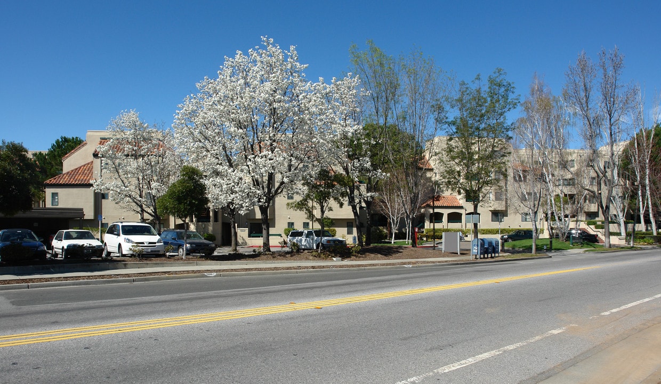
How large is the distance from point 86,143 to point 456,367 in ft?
168

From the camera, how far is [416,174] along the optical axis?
28344 millimetres

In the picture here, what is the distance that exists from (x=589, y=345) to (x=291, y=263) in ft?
50.0

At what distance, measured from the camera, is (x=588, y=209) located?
5888 cm

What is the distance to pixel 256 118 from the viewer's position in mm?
22094

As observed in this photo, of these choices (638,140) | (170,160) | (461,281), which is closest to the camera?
(461,281)

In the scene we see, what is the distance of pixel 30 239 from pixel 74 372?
17478 millimetres

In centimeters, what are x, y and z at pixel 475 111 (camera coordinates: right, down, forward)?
(1019, -569, 3125)

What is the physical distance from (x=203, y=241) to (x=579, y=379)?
22729 millimetres

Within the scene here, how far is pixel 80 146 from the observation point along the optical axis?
157 feet

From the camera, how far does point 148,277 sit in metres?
15.0

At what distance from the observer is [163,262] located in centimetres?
1867

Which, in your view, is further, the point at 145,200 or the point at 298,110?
the point at 145,200

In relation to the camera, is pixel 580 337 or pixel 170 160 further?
pixel 170 160

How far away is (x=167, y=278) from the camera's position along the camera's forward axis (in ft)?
50.6

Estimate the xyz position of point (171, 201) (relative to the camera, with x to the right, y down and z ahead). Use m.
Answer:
(-7.57, 0.44, 21.12)

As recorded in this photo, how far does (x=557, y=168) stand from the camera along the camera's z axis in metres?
43.4

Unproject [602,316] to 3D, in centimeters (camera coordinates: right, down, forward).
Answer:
(556, 255, 909)

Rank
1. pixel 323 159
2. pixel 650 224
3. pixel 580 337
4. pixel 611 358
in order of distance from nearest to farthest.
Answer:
pixel 611 358
pixel 580 337
pixel 323 159
pixel 650 224

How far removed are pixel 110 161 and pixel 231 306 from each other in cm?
2623

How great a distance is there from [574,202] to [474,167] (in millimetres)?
21380

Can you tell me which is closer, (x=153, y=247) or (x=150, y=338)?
(x=150, y=338)

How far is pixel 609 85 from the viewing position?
117 ft
